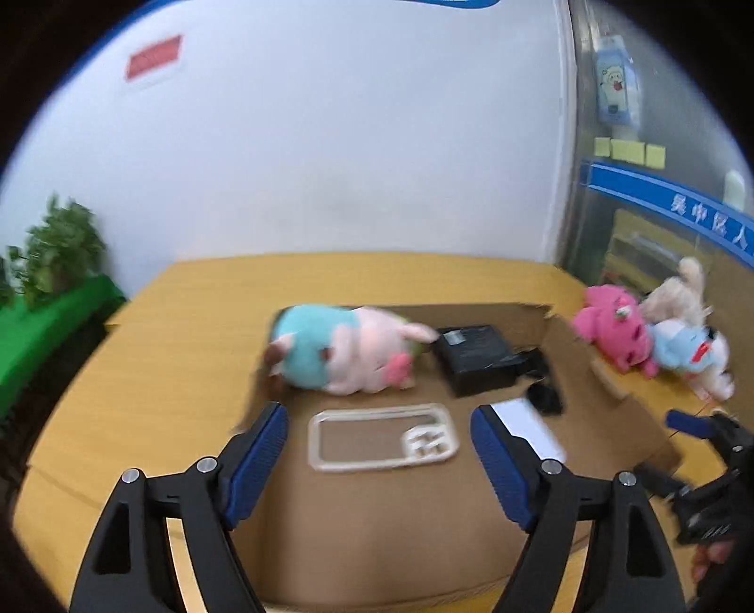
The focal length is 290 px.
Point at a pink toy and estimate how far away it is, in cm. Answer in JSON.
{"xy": [611, 322], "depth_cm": 42.3}
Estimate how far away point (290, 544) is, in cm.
18.8
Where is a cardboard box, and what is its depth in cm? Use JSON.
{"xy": [399, 539], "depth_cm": 20.2}
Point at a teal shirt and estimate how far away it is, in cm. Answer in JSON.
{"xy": [312, 324], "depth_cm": 30.3}
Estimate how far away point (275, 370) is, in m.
0.295
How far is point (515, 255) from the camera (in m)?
0.940
